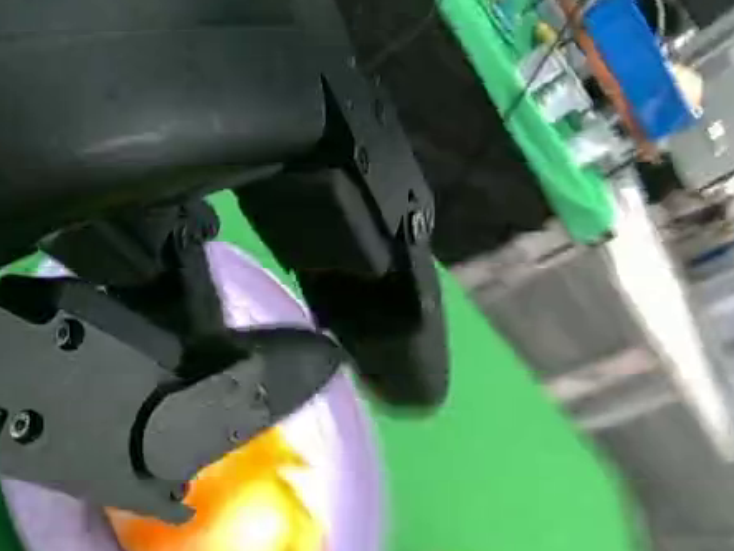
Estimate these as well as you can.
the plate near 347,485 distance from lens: 0.33m
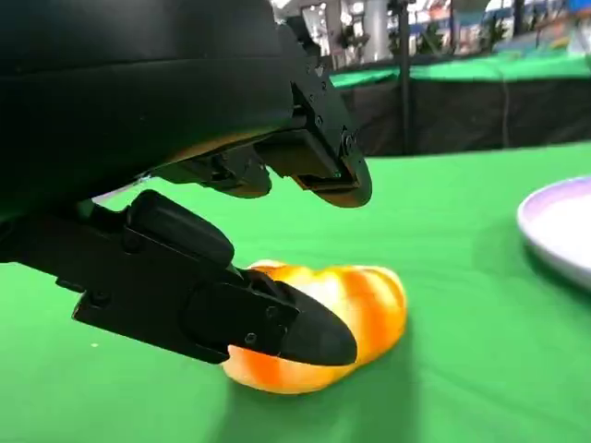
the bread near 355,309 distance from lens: 0.18m
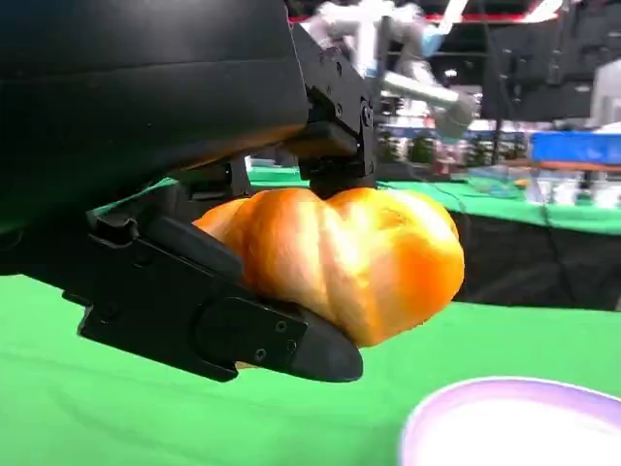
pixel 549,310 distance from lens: 0.49m
